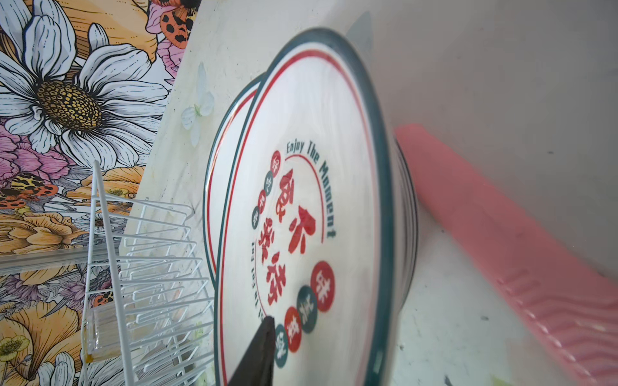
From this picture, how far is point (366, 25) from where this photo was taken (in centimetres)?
14.6

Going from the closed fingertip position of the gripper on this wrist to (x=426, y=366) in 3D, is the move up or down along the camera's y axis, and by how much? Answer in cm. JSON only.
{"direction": "down", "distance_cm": 3.8}

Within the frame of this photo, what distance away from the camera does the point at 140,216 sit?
57.4 cm

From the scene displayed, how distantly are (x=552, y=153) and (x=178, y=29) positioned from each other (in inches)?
18.83

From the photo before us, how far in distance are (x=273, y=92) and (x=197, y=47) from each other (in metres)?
0.278

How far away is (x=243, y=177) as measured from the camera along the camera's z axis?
178mm

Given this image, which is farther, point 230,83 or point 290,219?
point 230,83

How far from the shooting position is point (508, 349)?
102mm

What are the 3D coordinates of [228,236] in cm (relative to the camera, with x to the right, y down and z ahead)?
(-6.5, 2.6, 18.9)

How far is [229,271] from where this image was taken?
18.0 centimetres

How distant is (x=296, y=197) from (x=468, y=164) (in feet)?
0.282

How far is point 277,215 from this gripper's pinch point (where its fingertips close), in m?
0.060

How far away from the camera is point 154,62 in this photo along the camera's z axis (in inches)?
15.00

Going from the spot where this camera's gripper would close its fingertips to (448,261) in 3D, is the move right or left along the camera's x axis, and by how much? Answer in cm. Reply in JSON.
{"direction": "right", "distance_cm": 8.0}

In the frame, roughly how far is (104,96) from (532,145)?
574 mm

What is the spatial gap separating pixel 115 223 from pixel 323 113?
917 millimetres

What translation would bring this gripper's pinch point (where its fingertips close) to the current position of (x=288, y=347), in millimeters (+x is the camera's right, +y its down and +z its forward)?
(-6, 12, 7)

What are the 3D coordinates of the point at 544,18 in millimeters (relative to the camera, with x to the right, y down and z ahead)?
(103, -75, 93)

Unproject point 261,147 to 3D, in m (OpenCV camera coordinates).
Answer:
(-0.030, -0.039, 0.158)

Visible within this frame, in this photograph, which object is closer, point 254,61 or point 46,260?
point 254,61

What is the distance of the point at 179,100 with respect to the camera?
1.238ft

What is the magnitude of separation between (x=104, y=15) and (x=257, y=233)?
0.399 meters

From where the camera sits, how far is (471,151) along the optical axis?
0.359 feet

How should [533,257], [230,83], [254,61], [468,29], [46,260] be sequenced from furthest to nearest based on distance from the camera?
[46,260], [230,83], [254,61], [468,29], [533,257]

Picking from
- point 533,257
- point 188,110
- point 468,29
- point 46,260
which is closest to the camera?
point 533,257

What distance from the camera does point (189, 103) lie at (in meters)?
0.349
